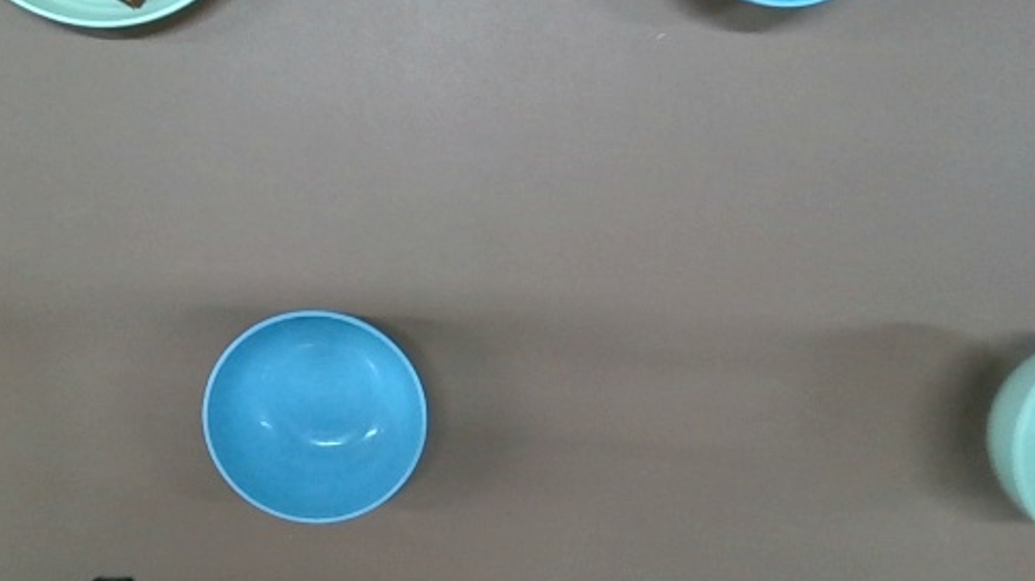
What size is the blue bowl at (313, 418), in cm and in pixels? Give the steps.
Real span ~ 13.9 cm
Edges: (202, 417), (427, 417)
Span in the image = 427 - 202 = 225 px
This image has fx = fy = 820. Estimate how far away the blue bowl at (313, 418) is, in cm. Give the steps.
Distance from the camera = focal length * real span / span in the image = 820 * 13.9 / 225 = 50.7 cm
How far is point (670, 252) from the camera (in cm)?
53.1
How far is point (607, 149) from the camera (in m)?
0.517
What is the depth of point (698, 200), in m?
0.525
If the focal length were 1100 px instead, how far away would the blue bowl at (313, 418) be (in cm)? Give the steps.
Distance from the camera = focal length * real span / span in the image = 1100 * 13.9 / 225 = 68.0 cm
